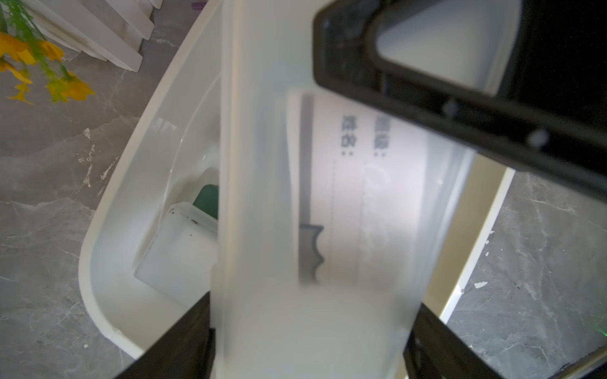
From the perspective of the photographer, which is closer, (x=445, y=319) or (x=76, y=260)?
(x=445, y=319)

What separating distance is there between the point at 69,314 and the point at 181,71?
281 mm

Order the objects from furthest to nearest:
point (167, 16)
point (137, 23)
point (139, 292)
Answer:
1. point (167, 16)
2. point (137, 23)
3. point (139, 292)

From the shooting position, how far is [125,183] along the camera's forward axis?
16.5 cm

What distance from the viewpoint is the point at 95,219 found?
16.0cm

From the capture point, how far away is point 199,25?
0.537 ft

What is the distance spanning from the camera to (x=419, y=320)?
0.07 metres

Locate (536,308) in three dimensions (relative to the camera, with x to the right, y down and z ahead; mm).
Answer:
(287, 145, 262)

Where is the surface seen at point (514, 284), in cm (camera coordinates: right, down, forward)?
(25.9, 11.7, 26.1)

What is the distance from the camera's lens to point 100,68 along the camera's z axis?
9.38 inches

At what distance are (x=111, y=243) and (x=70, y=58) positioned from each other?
0.705 feet

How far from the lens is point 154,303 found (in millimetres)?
189

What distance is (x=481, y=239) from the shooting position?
17.4cm

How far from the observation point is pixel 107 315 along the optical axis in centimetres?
16.0

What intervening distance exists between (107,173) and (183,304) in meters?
0.17

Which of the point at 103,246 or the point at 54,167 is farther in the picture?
the point at 54,167

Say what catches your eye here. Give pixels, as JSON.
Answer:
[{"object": "white label", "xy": [361, 183]}]

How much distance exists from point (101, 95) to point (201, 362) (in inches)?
11.64
